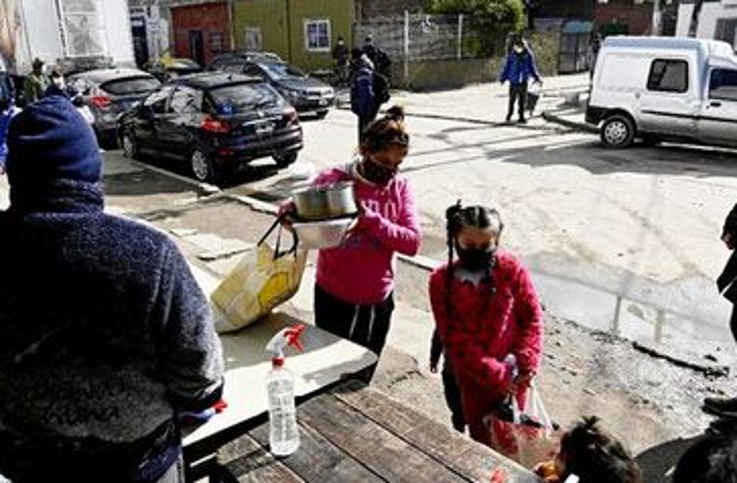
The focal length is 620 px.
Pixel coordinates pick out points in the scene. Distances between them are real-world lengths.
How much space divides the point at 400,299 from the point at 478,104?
13.2 meters

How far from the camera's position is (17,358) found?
64.5 inches

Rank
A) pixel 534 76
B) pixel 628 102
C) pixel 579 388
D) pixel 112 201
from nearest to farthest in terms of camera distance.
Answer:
pixel 579 388 → pixel 112 201 → pixel 628 102 → pixel 534 76

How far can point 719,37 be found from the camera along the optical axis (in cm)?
1993

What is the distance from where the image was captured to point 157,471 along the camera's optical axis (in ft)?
6.27

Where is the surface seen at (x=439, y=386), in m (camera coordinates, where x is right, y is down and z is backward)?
(0.48, 0.97, -4.21)

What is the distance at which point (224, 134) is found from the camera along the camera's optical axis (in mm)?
8940

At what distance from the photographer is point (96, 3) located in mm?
15010

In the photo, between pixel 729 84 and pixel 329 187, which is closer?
pixel 329 187

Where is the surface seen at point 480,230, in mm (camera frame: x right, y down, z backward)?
(471, -50, -2595)

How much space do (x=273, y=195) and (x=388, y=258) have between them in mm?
5747

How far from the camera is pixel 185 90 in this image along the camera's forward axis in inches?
379

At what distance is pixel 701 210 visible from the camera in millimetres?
7684

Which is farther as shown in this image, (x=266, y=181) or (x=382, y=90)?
(x=382, y=90)

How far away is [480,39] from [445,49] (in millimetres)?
1419

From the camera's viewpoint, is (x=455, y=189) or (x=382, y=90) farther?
(x=382, y=90)

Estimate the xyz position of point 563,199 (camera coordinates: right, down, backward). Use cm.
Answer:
(262, -57, -825)

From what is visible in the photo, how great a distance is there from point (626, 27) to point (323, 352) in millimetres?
34044

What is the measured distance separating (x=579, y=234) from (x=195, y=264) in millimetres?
4219

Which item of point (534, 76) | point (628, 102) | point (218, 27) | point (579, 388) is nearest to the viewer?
point (579, 388)

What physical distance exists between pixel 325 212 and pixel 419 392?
1.78 metres

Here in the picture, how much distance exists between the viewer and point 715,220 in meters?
7.30

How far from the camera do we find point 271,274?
10.3 feet
